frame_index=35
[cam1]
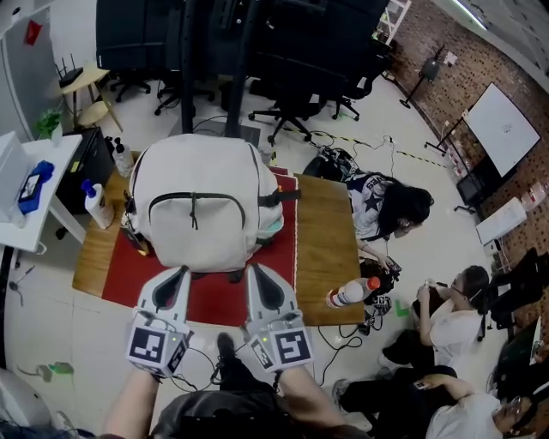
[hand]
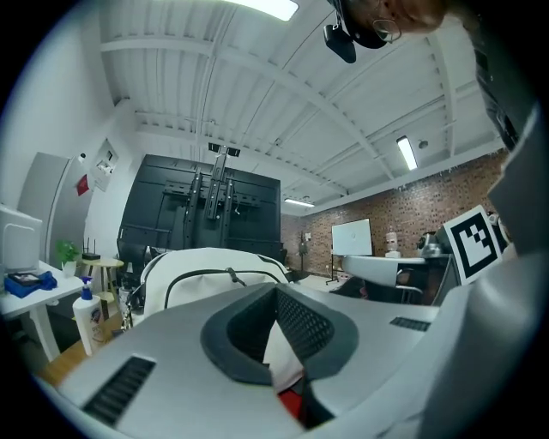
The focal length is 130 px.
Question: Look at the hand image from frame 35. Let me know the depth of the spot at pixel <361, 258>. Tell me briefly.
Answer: Somewhere near 0.137m.

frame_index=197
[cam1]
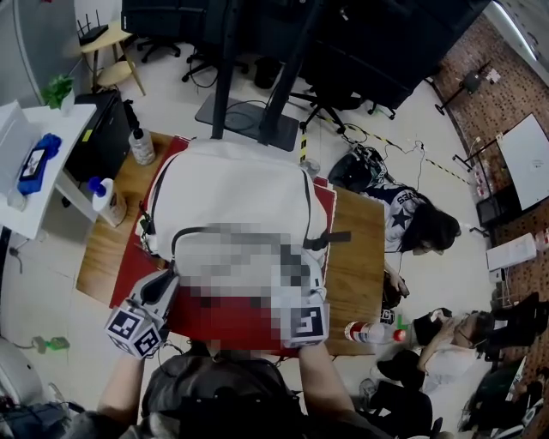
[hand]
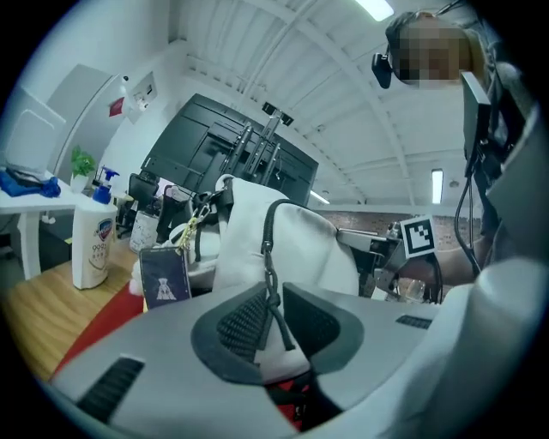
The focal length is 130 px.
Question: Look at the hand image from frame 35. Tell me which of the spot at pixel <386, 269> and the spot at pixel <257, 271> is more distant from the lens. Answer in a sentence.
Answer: The spot at pixel <257, 271>, it's more distant.

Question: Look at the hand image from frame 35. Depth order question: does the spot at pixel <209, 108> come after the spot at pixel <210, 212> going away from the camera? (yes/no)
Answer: yes

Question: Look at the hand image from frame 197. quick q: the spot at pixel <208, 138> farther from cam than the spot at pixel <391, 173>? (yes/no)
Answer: no

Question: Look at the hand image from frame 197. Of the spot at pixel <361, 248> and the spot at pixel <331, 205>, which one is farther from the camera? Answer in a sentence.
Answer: My answer is the spot at pixel <331, 205>.

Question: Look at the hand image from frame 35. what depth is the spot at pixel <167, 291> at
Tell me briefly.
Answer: Looks like 0.163m.

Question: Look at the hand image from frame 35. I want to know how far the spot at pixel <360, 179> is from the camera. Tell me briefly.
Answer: Estimated at 3.841m.

